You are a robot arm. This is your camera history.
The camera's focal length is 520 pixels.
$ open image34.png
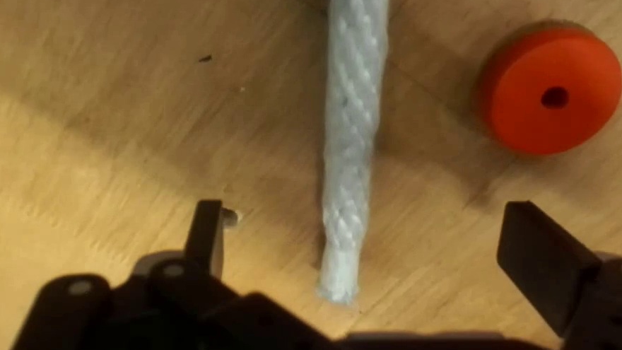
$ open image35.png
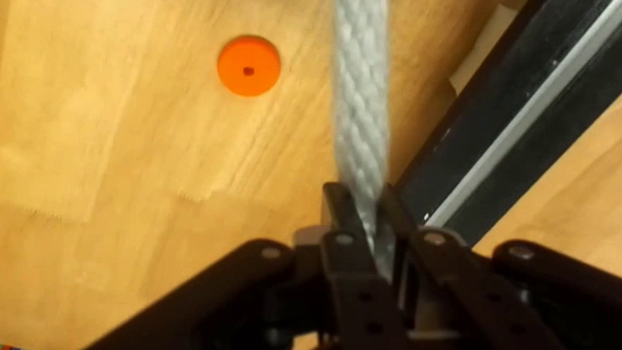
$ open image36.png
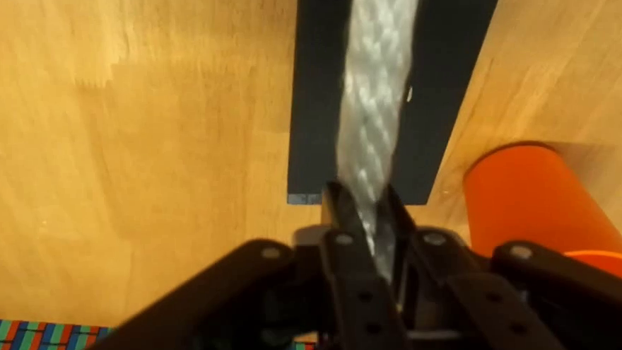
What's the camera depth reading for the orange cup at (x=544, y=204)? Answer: 26.7 cm or so.
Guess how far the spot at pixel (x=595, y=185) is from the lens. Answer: Roughly 33.3 cm from the viewpoint.
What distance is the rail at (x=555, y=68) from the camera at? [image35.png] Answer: 25.8 cm.
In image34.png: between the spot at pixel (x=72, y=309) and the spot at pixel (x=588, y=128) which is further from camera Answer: The spot at pixel (x=588, y=128) is further away.
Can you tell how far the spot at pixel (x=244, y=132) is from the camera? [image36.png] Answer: Roughly 29.6 cm from the viewpoint.
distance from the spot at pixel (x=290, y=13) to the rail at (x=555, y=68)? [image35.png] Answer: Straight line: 13.9 cm.
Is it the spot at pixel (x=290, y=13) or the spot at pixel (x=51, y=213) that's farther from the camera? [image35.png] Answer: The spot at pixel (x=51, y=213) is deeper.
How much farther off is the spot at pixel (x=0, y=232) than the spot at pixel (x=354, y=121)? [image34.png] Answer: 3.5 cm more distance.
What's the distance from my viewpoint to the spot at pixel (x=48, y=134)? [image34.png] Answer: Roughly 17.2 cm.
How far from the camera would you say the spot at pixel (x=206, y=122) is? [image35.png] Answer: Close to 33.9 cm.
